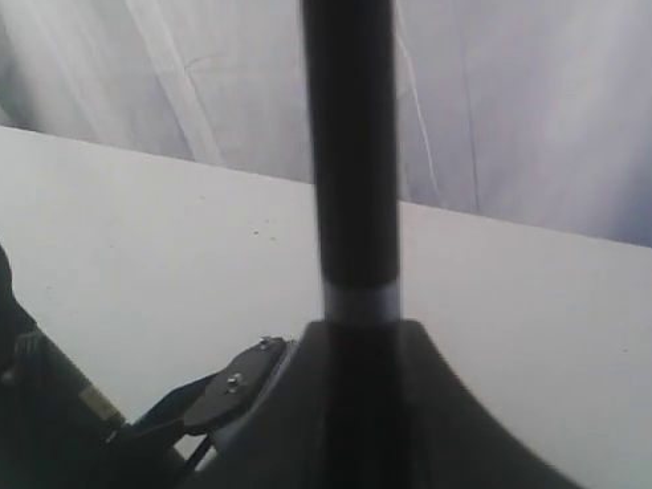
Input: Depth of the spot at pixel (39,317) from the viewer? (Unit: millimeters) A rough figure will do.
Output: 561
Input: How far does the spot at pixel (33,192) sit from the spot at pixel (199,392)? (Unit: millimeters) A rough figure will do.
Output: 569
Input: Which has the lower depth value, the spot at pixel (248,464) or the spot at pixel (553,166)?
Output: spot at pixel (248,464)
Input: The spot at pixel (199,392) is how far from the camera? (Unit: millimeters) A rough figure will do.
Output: 273
